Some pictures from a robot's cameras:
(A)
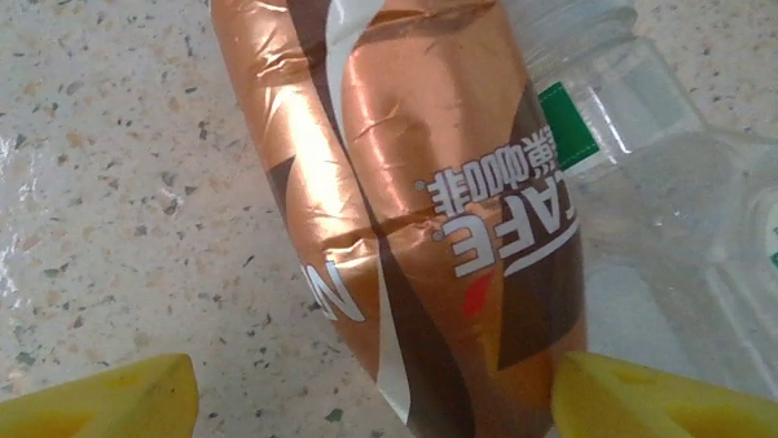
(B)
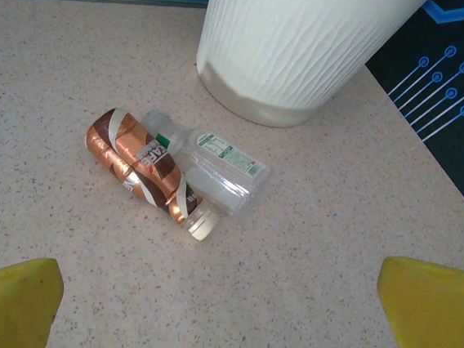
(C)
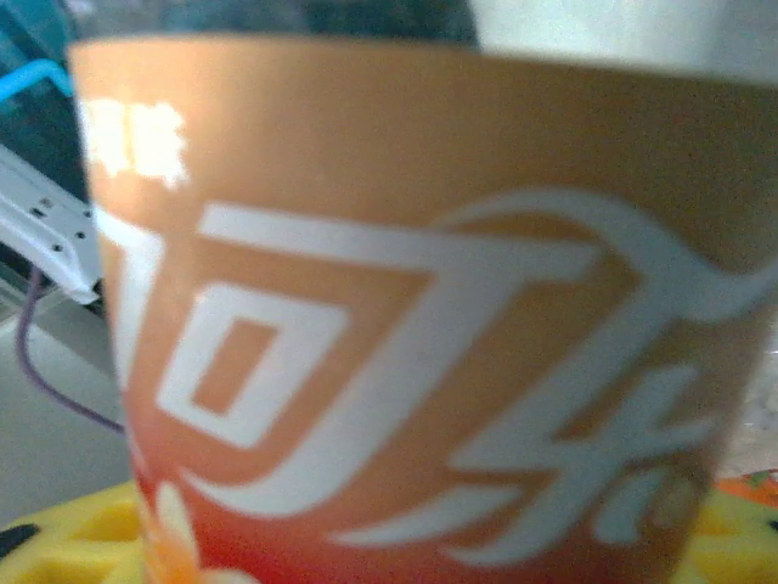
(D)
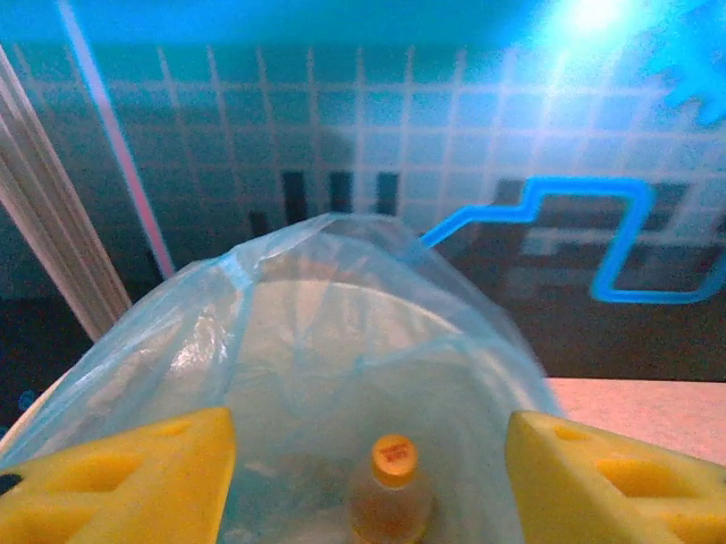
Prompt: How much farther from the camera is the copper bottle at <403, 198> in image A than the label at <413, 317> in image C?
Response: 3.5cm

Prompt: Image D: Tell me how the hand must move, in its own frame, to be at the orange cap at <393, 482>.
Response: right: 1.5cm, down: 16.5cm, forward: 11.5cm

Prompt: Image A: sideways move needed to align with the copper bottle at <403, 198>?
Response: right: 0.5cm

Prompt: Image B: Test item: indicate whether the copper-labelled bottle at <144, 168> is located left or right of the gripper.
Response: left

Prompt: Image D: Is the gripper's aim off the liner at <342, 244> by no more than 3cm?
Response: no

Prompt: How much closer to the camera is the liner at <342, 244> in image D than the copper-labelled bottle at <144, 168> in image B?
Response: 4.4cm

